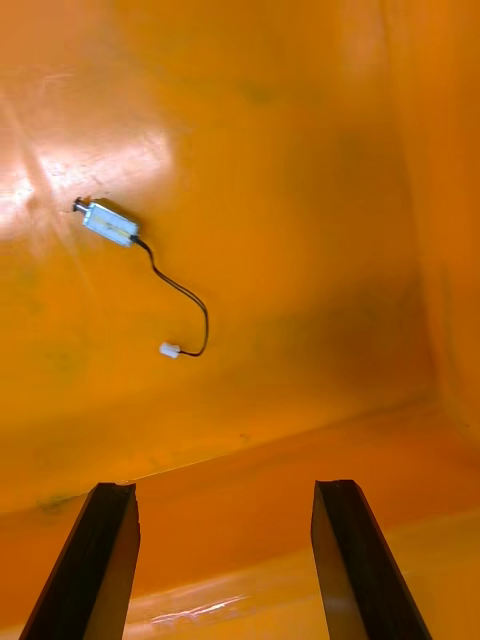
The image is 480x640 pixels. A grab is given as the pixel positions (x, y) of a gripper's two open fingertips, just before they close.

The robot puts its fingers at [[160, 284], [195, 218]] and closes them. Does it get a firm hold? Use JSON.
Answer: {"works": false, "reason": "misses"}

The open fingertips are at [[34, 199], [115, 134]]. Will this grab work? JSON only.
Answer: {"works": false, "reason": "misses"}

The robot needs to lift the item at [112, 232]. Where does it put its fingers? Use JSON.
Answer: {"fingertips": [[97, 255], [126, 183]]}

